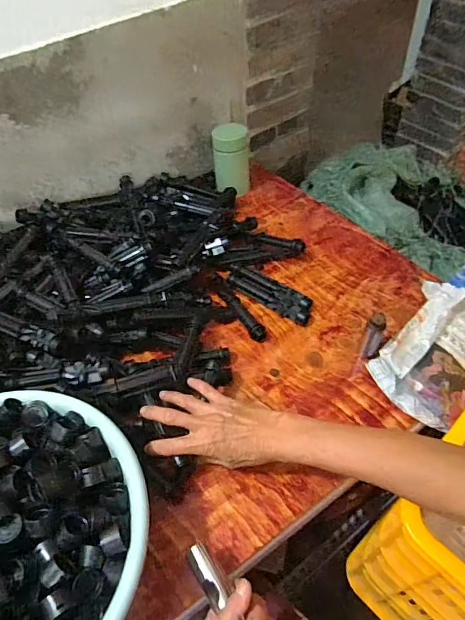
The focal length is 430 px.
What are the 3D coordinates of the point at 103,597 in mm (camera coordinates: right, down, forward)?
(-109, 245, 340)

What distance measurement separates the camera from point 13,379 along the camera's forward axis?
53.8 centimetres

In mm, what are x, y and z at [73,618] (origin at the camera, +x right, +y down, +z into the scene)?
(-130, 253, 325)

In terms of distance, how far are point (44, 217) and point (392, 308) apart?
1.833ft

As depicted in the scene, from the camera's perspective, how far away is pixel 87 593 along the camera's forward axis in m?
0.338

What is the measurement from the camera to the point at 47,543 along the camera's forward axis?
0.354 m

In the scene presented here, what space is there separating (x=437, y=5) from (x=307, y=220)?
3.785 feet

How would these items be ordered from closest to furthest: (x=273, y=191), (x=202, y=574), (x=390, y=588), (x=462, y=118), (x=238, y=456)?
(x=202, y=574)
(x=238, y=456)
(x=390, y=588)
(x=273, y=191)
(x=462, y=118)

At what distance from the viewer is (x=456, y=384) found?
0.515m

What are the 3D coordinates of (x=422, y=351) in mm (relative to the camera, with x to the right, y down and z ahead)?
(222, 52, 513)

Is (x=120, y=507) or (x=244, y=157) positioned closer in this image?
(x=120, y=507)

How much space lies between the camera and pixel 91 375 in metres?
0.527

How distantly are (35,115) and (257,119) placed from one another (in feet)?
1.620

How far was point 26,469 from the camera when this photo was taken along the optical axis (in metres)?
0.385

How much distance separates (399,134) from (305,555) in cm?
155.6

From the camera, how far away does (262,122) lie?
99.6 cm

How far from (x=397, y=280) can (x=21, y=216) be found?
1.968 feet

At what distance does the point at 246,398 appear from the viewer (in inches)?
22.11

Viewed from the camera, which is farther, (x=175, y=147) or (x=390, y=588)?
(x=175, y=147)

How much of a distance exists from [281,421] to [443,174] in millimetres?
943

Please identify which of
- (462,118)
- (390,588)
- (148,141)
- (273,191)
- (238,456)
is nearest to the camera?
(238,456)

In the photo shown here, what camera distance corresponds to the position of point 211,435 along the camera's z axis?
1.486 feet
